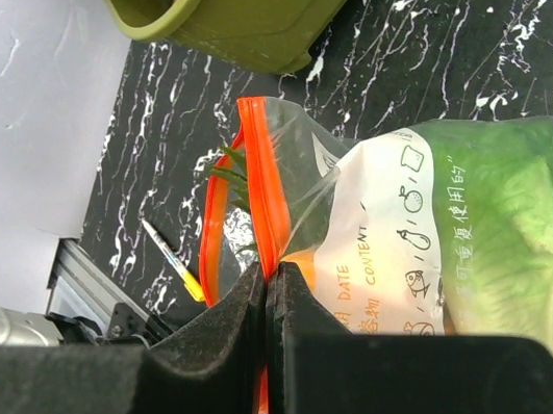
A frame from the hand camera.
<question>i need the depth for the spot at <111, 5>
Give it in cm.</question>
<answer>Around 39.8 cm.</answer>
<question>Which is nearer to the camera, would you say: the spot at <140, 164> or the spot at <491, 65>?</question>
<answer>The spot at <491, 65>.</answer>
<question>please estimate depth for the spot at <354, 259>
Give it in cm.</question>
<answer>Around 15.6 cm.</answer>
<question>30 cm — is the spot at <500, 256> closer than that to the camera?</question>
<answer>Yes.</answer>
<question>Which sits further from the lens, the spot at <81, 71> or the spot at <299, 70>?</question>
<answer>The spot at <81, 71>.</answer>
